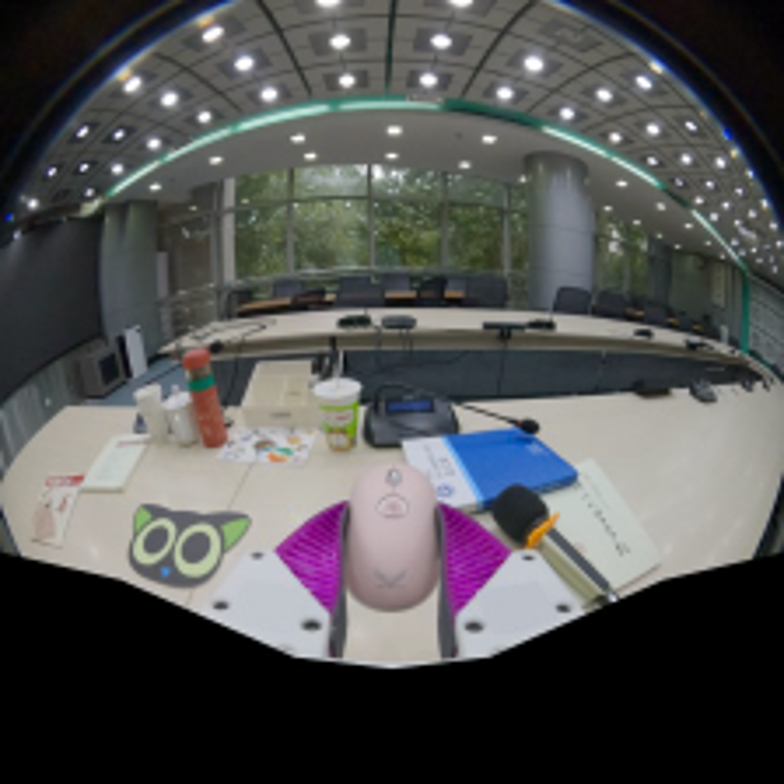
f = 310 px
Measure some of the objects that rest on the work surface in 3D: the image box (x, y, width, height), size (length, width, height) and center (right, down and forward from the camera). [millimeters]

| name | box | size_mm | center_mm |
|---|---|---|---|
| black conference microphone | [490, 483, 130, 123] | [225, 94, 76] | [216, 209, 306] |

